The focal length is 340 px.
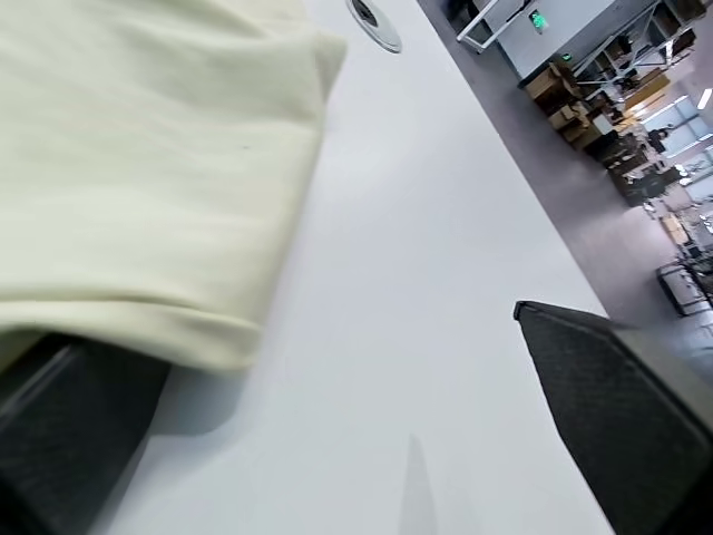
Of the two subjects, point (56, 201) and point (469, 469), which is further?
point (469, 469)

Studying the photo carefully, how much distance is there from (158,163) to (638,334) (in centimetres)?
12.5

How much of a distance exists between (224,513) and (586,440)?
81 millimetres

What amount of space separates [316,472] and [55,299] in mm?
75

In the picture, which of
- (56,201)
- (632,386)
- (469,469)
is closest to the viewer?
(632,386)

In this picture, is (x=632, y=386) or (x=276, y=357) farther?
(x=276, y=357)

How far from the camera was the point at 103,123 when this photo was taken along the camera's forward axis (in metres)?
0.09

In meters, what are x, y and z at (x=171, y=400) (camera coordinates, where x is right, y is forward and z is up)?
(-0.044, 0.081, -0.027)

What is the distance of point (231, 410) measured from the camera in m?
0.09

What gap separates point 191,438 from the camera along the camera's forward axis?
80mm

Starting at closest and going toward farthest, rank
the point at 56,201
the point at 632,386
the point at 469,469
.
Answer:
the point at 632,386, the point at 56,201, the point at 469,469

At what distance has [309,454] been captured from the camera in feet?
0.32

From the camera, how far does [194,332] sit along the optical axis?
0.235ft

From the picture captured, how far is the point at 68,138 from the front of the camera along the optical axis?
0.09 meters

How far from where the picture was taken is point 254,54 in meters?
0.14

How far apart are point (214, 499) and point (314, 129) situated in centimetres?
14.0

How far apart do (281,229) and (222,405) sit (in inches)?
2.22

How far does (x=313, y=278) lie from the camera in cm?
12.4

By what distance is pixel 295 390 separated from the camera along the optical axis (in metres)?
0.10

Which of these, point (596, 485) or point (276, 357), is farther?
point (276, 357)

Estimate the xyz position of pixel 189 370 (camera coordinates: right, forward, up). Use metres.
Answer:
(-0.042, 0.086, -0.021)

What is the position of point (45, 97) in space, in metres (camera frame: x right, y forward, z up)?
(-0.082, 0.087, 0.050)

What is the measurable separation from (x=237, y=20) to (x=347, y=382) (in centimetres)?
15.9
